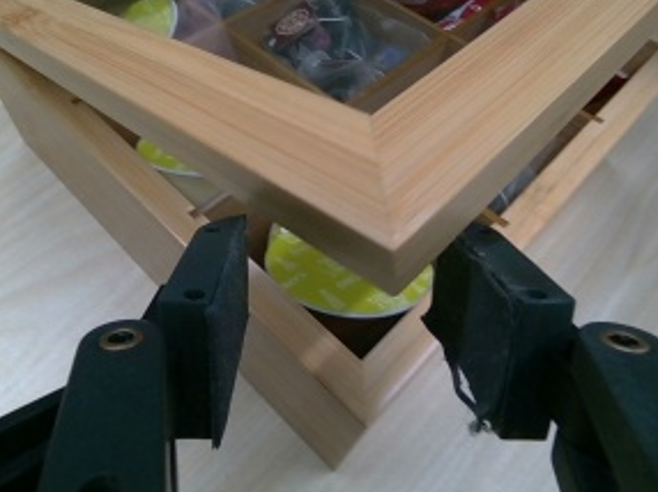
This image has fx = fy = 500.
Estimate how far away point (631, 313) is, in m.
0.226
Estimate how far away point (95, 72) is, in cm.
13.0
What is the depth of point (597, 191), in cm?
26.6
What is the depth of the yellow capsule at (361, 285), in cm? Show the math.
True size ~ 4.9 cm
Opposite edges: (266, 260), (420, 301)
Size in the image = sqrt((420 - 266)**2 + (301 - 260)**2) = 159 px
Distance = focal length * true size / size in the image = 500 * 4.9 / 159 = 15.4 cm
